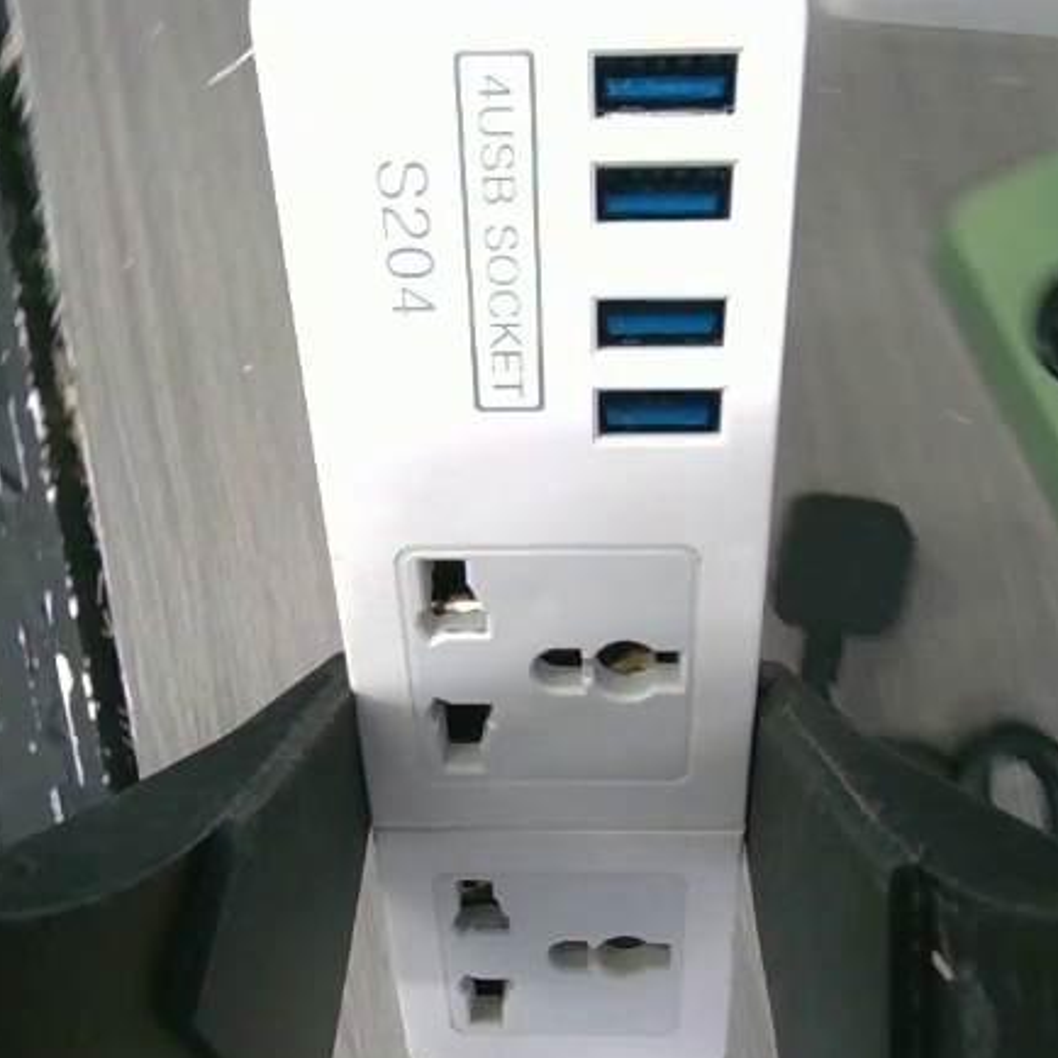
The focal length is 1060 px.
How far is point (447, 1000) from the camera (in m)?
0.15
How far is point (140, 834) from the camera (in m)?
0.08
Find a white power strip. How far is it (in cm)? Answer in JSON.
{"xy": [532, 113], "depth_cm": 9.2}
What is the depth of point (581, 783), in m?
0.13
